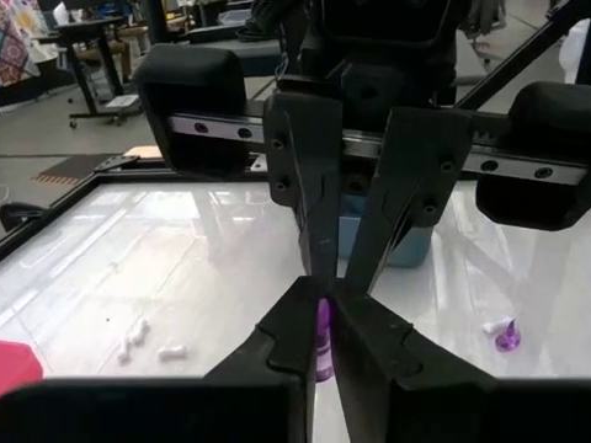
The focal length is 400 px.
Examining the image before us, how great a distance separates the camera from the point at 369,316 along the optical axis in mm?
80

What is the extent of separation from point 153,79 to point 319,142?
0.070 meters

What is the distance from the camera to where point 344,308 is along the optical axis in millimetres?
85

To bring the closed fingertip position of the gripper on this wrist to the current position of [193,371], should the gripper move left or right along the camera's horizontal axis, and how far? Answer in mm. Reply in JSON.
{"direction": "left", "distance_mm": 91}

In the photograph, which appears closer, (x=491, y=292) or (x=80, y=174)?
(x=491, y=292)

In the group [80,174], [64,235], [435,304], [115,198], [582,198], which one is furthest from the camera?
[80,174]

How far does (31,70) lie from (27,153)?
8.133ft

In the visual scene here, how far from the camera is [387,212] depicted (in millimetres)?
136

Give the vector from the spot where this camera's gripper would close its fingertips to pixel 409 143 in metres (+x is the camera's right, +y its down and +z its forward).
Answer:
(0.032, -0.047, 0.031)

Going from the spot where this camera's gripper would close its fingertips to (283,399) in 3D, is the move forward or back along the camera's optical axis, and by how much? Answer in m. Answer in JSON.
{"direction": "back", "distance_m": 0.075}

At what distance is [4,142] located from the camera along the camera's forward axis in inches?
153.91

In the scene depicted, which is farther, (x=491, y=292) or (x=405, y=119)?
(x=491, y=292)

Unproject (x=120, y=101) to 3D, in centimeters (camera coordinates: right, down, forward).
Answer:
(-185.0, -126.4, 415.1)

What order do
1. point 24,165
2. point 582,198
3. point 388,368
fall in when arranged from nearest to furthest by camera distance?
point 388,368
point 582,198
point 24,165

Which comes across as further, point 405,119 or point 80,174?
point 80,174

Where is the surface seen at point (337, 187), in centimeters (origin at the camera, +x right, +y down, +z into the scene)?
(1.5, -1.2, 14.1)

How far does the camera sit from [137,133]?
369.2 cm

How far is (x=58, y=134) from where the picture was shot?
12.825 ft

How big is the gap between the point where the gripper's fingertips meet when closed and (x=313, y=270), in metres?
0.021

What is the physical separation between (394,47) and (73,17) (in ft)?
15.591

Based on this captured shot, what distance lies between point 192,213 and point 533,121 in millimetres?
474

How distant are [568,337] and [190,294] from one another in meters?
0.337

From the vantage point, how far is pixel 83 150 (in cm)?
344.4

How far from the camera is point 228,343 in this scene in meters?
0.345

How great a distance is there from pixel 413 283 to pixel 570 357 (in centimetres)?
13.5

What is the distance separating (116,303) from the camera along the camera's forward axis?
0.408 m

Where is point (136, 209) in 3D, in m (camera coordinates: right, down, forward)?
(-0.235, -0.017, 0.581)
